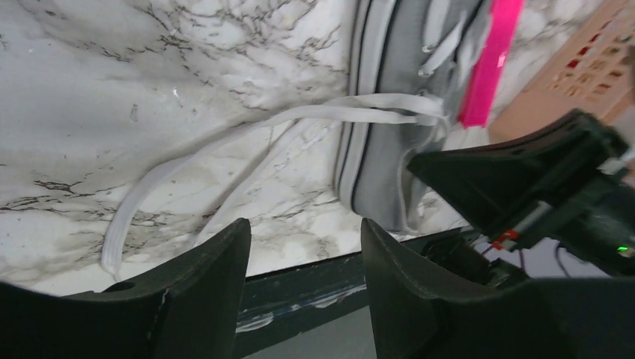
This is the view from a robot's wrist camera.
Q1. left or right: which way does the tan compartmented crate at (x=582, y=80) go to reach the shoe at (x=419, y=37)?
A1. left

Q2. moving the gripper right: does that increase its distance from the pink bar?
A2. no

